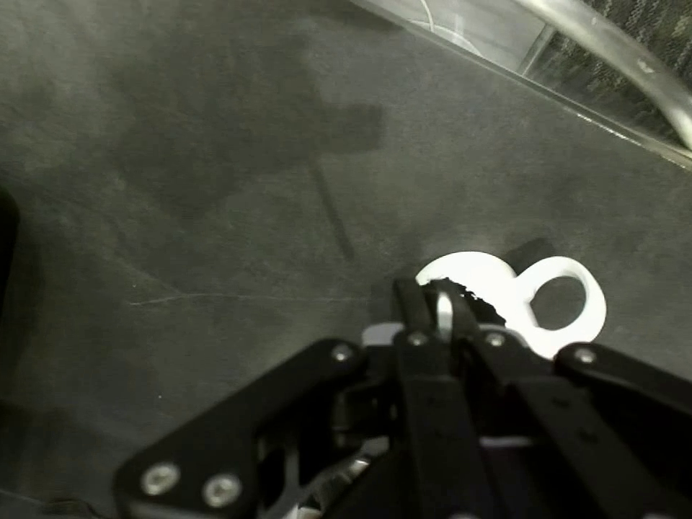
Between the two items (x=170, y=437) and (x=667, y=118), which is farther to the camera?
(x=667, y=118)

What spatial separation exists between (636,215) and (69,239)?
415 millimetres

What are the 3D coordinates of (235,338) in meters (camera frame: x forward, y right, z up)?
(0.445, -0.094, -0.067)

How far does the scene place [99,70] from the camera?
335 millimetres

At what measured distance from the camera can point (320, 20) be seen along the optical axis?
31.4cm

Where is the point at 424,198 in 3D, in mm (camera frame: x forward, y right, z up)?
(370, 54, 43)

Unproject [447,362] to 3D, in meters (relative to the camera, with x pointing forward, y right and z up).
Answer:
(0.118, 0.023, -0.023)

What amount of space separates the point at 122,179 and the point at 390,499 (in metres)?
0.348

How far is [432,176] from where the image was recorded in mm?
362

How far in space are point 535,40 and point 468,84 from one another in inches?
34.57

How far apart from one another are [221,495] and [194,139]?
1.006ft

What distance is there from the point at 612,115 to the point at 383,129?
0.148 m

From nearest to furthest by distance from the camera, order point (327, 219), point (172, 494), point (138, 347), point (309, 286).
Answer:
1. point (172, 494)
2. point (327, 219)
3. point (309, 286)
4. point (138, 347)

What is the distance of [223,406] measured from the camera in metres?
0.100

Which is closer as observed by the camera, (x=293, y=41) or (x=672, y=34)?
(x=293, y=41)

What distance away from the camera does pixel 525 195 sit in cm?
36.6

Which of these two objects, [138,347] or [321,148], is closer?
[321,148]

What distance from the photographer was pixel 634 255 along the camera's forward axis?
0.387 m

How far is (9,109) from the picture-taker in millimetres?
350

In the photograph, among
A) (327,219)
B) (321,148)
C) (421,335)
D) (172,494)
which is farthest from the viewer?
(327,219)

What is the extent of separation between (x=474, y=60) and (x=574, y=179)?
10.7 centimetres

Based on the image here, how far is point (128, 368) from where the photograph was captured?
471 mm

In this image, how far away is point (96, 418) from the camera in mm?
509
